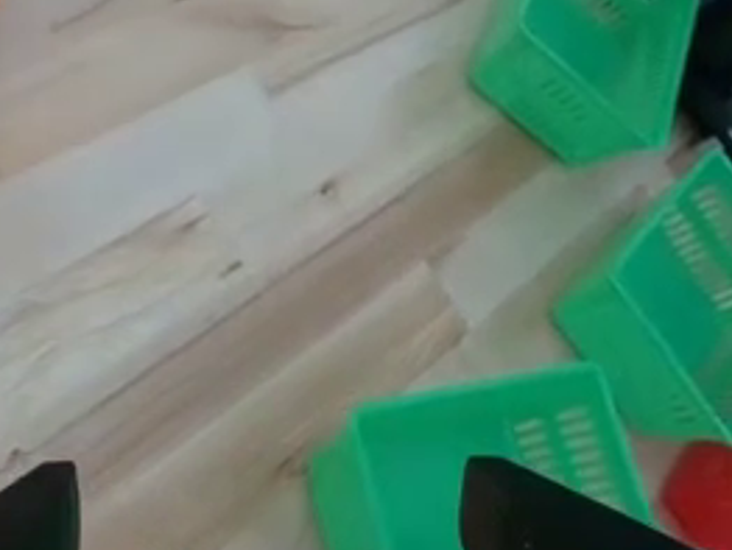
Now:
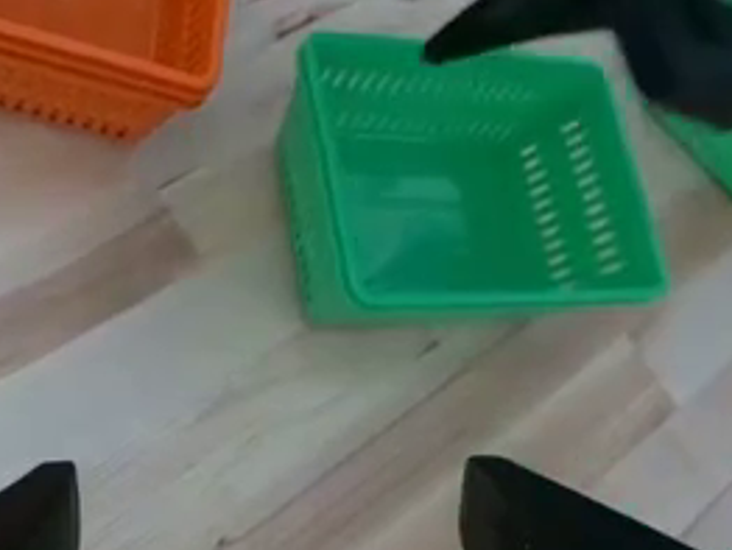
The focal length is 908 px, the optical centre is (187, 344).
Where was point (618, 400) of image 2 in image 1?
[415, 321]
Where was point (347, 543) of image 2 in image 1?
[147, 453]
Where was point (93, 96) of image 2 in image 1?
out of view
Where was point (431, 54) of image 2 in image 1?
moved
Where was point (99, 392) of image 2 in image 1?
out of view
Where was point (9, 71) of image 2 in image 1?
out of view
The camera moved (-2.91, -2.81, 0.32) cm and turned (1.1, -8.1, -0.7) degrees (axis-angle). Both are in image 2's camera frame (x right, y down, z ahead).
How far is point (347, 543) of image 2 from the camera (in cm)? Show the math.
In image 1: (147, 453)
Lens distortion: small
Without the rotation = (147, 453) rotated by (-1.1, 8.1, 0.7) degrees = (274, 471)
Shift in x = 274 - 347 = -73 px
Pixels from centre = 274 - 187 = 87 px
Depth = (focal length * move right - pixels from centre * move ahead) / shift = (908 * (-2.91) - 87 * 0.32) / (-73) = (-2642.28 - 27.84) / (-73) = -2670.12 / (-73) = 36.6 cm
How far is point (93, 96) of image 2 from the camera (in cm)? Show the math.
In image 1: out of view, so can't triangulate
Depth: about 33.3 cm
